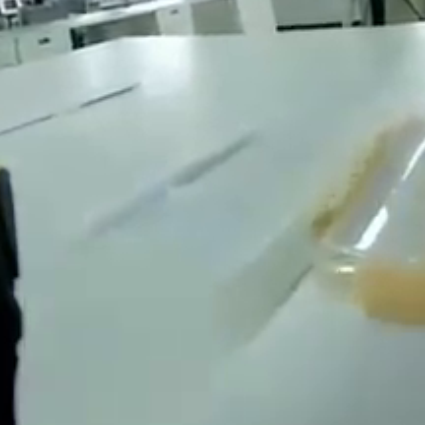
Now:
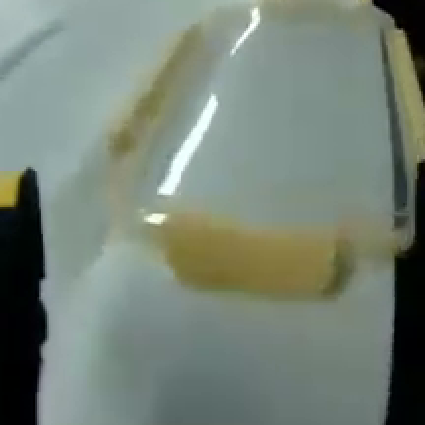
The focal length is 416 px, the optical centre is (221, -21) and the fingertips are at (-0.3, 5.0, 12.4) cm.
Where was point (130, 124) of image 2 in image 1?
[329, 208]
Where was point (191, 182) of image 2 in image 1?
[380, 244]
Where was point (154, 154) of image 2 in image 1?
[349, 227]
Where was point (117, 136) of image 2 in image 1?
[317, 217]
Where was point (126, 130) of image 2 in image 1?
[326, 212]
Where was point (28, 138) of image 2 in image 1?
[232, 217]
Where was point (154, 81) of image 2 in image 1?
[348, 177]
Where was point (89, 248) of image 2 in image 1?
[283, 294]
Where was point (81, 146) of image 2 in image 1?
[284, 224]
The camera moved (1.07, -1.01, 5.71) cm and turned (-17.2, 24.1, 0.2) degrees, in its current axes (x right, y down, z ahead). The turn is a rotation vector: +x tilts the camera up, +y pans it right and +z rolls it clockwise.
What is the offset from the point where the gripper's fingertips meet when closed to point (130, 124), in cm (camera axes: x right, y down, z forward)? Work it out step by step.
Same point in image 1: (329, 208)
Lens distortion: too large to triangulate
Depth by eye ≈ 21.0 cm
Right of the camera ≈ -4.9 cm
Down from the camera ≈ 7.8 cm
From the fingertips = (right, down, depth) - fingertips = (-4.9, 7.8, 21.0) - (-0.3, 5.0, 12.4) = (-4.6, 2.8, 8.6) cm
Between the fingers? no
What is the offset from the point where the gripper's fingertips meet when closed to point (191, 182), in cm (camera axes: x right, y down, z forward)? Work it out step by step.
Same point in image 1: (380, 244)
Lens distortion: too large to triangulate
Depth by eye ≈ 17.9 cm
Right of the camera ≈ -1.4 cm
Down from the camera ≈ 9.5 cm
From the fingertips = (right, down, depth) - fingertips = (-1.4, 9.5, 17.9) - (-0.3, 5.0, 12.4) = (-1.1, 4.5, 5.5) cm
Between the fingers? no
